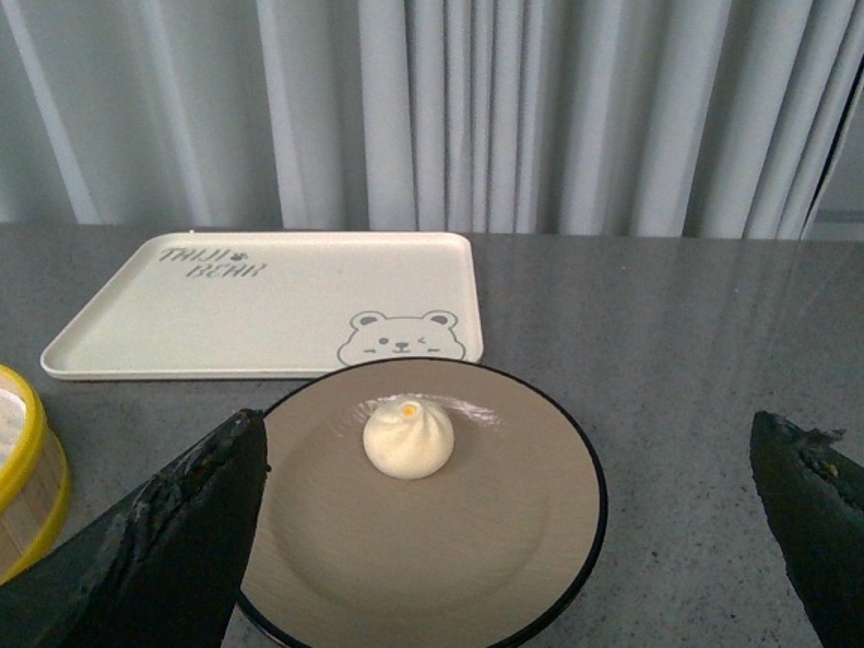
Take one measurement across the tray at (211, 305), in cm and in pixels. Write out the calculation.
Actual size ≈ 38.1 cm
Edges: (84, 307), (476, 303)
Size in the image = sqrt((476 - 84)^2 + (307 - 303)^2) = 392 px
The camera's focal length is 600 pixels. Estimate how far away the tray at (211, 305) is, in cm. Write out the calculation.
Depth = focal length * actual size / size in the image = 600 * 38.1 / 392 = 58.3 cm
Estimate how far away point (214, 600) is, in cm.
8.4
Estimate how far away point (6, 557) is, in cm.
32.5
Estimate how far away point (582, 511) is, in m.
0.34
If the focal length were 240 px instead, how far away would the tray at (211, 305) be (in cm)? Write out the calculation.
Depth = focal length * actual size / size in the image = 240 * 38.1 / 392 = 23.3 cm
